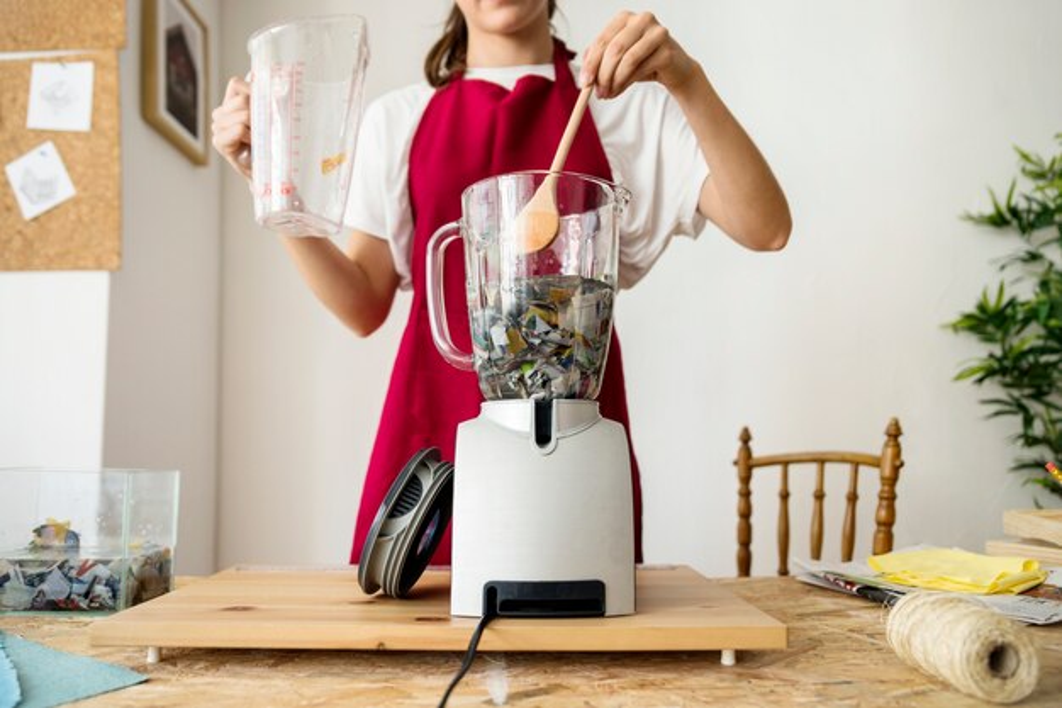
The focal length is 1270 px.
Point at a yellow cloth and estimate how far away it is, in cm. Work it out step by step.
Location: (957, 571)
Endpoints: (867, 562), (1045, 578)
Span in pixels = √((1045 − 867)² + (578 − 562)²) = 179 px
Physical span ≈ 18.6 cm
Depth = focal length × physical span ÷ span in pixels = 1270 × 18.6 ÷ 179 = 132.0 cm
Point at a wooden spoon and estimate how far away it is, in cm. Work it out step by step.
Location: (545, 196)
Endpoints: (526, 252), (587, 84)
Span in pixels = √((587 − 526)² + (252 − 84)²) = 179 px
Physical span ≈ 16.3 cm
Depth = focal length × physical span ÷ span in pixels = 1270 × 16.3 ÷ 179 = 115.6 cm
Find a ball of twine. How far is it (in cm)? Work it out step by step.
Location: (964, 646)
Endpoints: (891, 612), (1037, 679)
Span in pixels = √((1037 − 891)² + (679 − 612)²) = 161 px
Physical span ≈ 12.0 cm
Depth = focal length × physical span ÷ span in pixels = 1270 × 12.0 ÷ 161 = 94.7 cm
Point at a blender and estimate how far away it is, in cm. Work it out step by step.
Location: (536, 406)
Endpoints: (530, 172), (547, 613)
Span in pixels = √((547 − 530)² + (613 − 172)²) = 441 px
Physical span ≈ 37.9 cm
Depth = focal length × physical span ÷ span in pixels = 1270 × 37.9 ÷ 441 = 109.1 cm
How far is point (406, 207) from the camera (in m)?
1.77
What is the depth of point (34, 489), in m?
1.24
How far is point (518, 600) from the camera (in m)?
1.06
